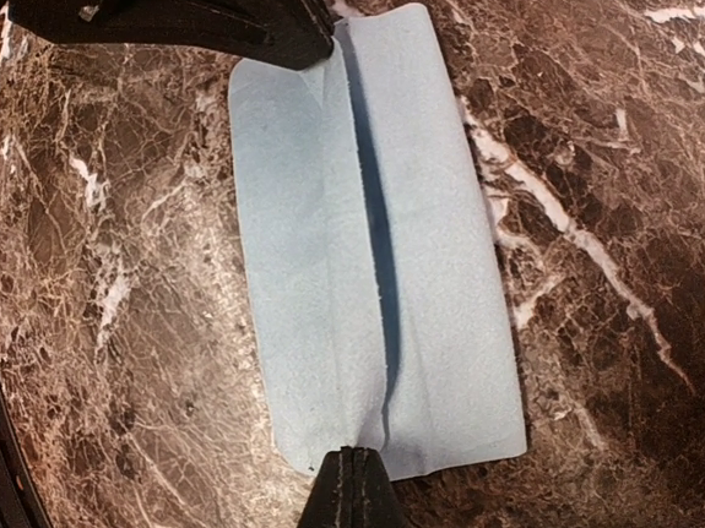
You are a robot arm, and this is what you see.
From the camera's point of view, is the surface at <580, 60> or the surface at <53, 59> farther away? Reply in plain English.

The surface at <53, 59>, it's more distant.

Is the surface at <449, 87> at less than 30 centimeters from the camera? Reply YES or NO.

YES

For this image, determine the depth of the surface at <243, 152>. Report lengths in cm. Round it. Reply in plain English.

I'd say 12 centimeters.

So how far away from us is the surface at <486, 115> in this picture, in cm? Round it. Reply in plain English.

The depth is 11 centimeters.

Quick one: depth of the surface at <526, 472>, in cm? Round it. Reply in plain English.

That's 10 centimeters.

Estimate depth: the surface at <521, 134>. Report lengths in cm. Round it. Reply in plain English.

Somewhere near 11 centimeters.

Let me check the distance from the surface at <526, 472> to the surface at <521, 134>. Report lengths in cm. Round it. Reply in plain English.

It's about 10 centimeters.

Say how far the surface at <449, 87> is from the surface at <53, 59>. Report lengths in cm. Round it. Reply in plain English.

Roughly 18 centimeters in a straight line.

